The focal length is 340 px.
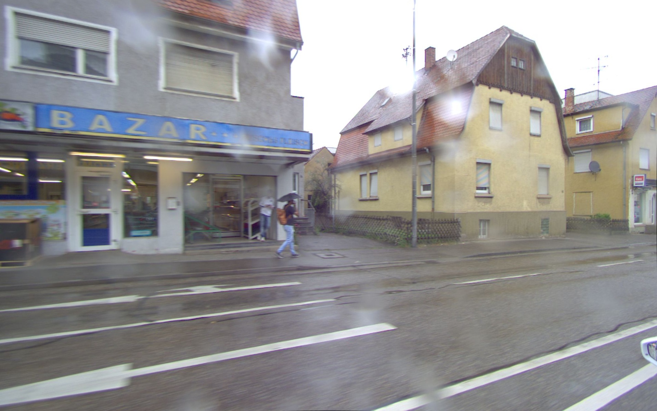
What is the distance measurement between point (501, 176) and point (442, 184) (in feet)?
11.6

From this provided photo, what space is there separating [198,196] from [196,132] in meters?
3.98

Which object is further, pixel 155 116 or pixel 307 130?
pixel 307 130

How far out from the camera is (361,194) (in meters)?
22.2

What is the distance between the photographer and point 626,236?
19754mm

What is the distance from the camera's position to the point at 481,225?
55.2ft

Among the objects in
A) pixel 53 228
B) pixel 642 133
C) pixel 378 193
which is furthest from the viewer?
pixel 642 133

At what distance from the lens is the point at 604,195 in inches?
976

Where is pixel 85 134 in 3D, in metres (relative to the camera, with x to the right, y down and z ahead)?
(-5.69, -1.63, 7.79)

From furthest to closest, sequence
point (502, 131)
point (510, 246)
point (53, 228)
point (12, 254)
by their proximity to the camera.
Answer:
1. point (502, 131)
2. point (510, 246)
3. point (53, 228)
4. point (12, 254)

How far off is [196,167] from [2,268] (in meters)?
4.85

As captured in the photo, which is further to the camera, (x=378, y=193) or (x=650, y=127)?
(x=650, y=127)

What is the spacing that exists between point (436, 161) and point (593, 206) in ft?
56.8

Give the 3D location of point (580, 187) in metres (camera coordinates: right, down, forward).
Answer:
(19.36, -1.53, 26.13)

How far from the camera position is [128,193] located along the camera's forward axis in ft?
31.2

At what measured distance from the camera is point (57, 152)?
30.0 feet

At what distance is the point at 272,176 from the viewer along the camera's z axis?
11.7m

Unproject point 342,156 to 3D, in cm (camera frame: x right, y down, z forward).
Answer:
(82, -366, 2484)

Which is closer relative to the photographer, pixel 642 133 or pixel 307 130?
pixel 307 130

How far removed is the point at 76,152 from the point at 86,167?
43 centimetres

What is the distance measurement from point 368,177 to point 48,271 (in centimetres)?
1666

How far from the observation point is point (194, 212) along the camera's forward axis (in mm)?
11305

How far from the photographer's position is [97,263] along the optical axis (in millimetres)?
8700
